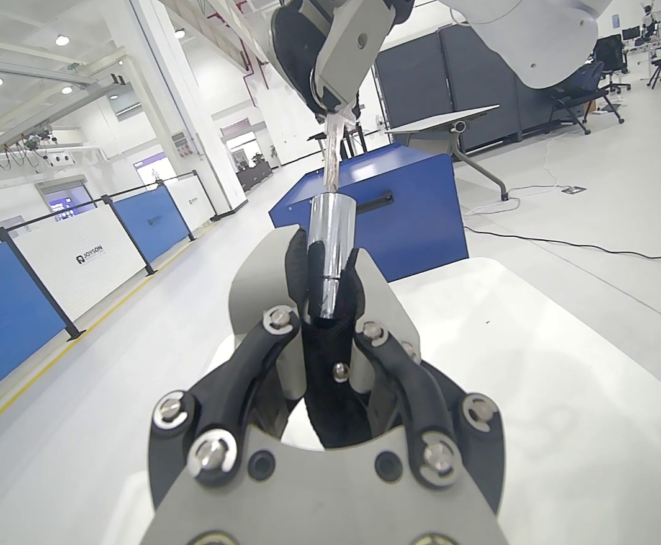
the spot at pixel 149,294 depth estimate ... 131.8 inches
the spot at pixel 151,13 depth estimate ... 159.7 inches
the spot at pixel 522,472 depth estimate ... 10.4 inches
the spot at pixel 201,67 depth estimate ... 245.0 inches
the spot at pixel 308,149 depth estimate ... 287.4 inches
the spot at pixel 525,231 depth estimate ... 71.8 inches
